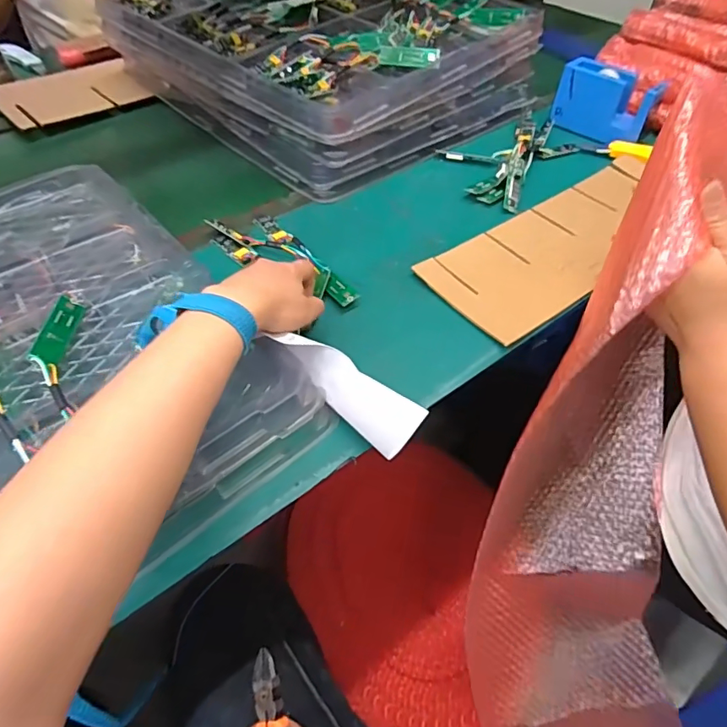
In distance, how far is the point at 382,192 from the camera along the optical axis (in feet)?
1.98

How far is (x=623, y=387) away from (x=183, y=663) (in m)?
0.53

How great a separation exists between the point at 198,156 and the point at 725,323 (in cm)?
73.5

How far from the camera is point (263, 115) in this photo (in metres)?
0.60

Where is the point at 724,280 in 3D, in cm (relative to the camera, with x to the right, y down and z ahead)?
(25.1, -5.8, 33.1)

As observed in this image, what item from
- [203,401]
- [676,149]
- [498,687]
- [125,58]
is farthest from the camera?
[125,58]

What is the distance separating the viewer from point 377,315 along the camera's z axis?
0.47m

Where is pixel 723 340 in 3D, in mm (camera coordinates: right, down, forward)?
(255, -16, 337)

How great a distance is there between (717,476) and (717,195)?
0.20 m

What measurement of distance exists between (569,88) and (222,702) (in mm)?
817

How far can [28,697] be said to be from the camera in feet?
0.60

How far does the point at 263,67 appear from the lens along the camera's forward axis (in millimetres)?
600

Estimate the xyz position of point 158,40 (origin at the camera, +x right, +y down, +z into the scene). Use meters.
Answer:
(-0.286, -0.453, 0.705)

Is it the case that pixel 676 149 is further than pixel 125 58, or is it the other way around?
pixel 125 58

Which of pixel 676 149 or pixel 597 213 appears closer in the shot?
pixel 676 149

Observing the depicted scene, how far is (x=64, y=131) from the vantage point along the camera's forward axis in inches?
29.61

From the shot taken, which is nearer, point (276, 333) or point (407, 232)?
point (276, 333)

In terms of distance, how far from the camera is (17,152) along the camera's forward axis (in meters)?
0.74

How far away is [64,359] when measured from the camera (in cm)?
38.9

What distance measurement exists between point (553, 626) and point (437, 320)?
18.23 inches

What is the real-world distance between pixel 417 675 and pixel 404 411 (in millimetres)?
510

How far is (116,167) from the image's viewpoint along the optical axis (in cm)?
75.4

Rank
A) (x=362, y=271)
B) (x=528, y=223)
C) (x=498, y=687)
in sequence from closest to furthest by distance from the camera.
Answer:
(x=362, y=271), (x=528, y=223), (x=498, y=687)
